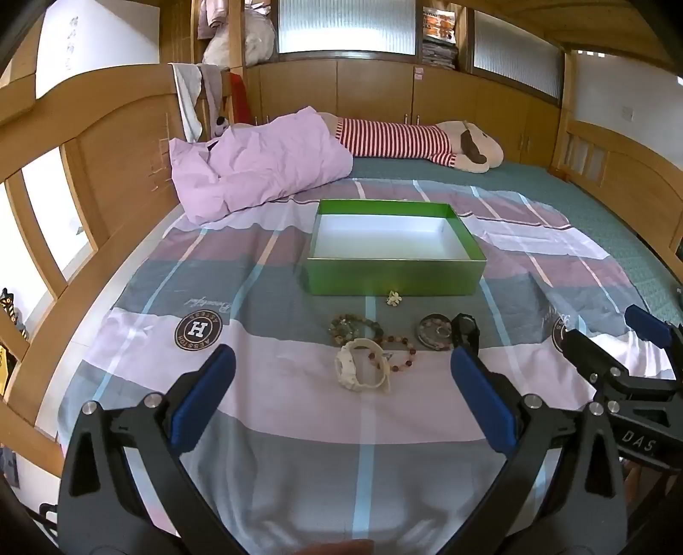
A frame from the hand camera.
In terms of distance to the camera, which is greater: the spot at [432, 174] or the pink quilt seen at [255, 170]?
the spot at [432, 174]

Give the 3D distance separating the striped plush toy seen at [406, 142] and the open green box seen at [394, 278].
868 millimeters

Tell me how far it is between the plaid sheet seen at [278, 384] and the cream watch seen at [363, 370].
105 millimeters

Of the two, the plaid sheet seen at [278, 384] and the open green box seen at [394, 278], which is closest to the camera?
the plaid sheet

Less than 500 millimeters from the camera: is that where the cream watch seen at [363, 370] is?
yes

Distance of the round trinket seen at [435, 332] relative to the spot at [432, 174]?
750 millimeters

Find the depth of the striped plush toy seen at [406, 142].
1011 millimeters

How far away does the round trinket seen at [435, 332] sit from the point where this was shot?
346 millimeters

